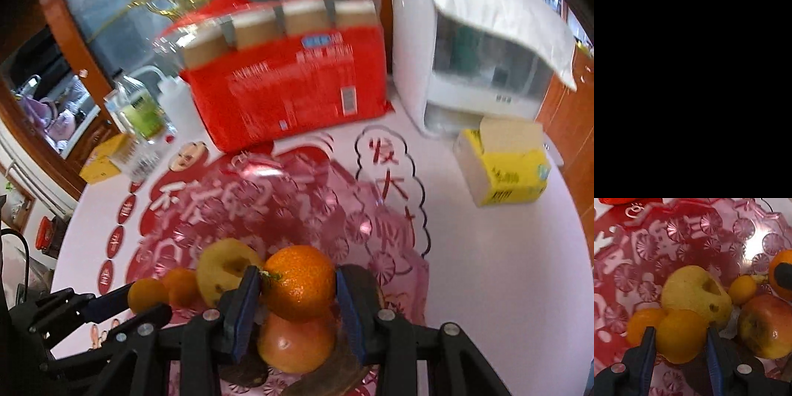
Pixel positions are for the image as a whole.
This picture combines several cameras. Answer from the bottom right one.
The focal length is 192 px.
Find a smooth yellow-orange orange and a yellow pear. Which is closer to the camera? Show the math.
Smooth yellow-orange orange: pixel (680, 338), depth: about 11.3 cm
Yellow pear: pixel (695, 291), depth: about 16.3 cm
Depths: 11.3 < 16.3
Closer: smooth yellow-orange orange
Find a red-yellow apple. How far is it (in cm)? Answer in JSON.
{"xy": [769, 326], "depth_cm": 15.5}
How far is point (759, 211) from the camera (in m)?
0.214
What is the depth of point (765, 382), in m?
0.071
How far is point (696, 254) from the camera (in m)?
0.235
